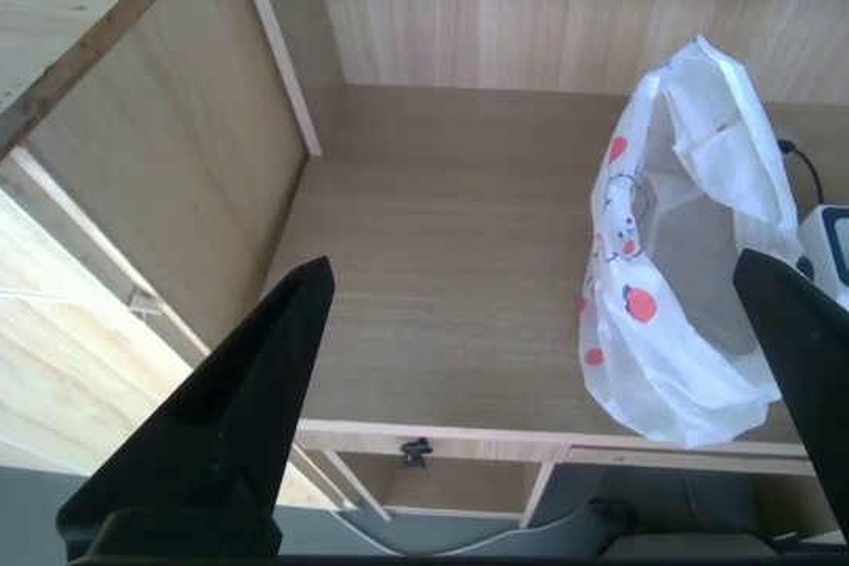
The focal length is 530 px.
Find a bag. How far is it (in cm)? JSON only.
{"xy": [682, 270], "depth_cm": 54.6}
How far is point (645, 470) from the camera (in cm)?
113.0
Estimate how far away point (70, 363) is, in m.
0.506
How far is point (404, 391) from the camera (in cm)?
47.3
